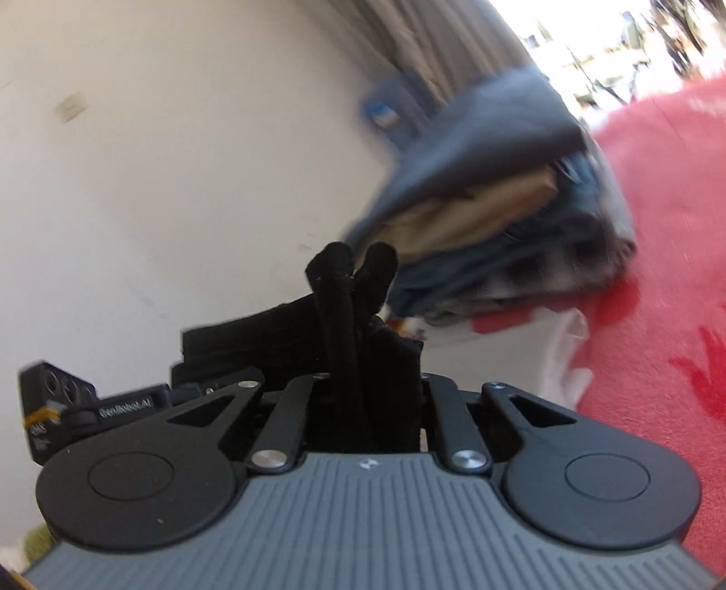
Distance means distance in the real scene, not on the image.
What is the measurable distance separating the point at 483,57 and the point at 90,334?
1738 millimetres

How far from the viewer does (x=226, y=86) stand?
38.89 inches

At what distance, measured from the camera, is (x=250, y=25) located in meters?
1.049

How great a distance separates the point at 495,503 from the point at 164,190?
107.0 cm

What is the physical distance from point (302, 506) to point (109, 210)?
102.6cm

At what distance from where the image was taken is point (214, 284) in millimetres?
929

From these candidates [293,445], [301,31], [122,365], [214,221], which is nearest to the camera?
[293,445]

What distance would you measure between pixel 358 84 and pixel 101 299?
1.391 m

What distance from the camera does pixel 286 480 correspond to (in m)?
0.053

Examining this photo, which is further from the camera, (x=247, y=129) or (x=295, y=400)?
(x=247, y=129)

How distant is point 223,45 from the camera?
979mm

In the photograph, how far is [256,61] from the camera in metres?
1.069

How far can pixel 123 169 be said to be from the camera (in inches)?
29.72

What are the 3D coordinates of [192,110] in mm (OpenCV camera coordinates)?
(-597, -600, 906)

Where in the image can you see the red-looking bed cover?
(657, 226)

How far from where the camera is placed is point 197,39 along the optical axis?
0.905 m

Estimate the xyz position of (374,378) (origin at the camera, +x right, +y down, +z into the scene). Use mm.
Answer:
(1, 24, 88)

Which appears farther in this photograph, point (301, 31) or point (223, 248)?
point (301, 31)
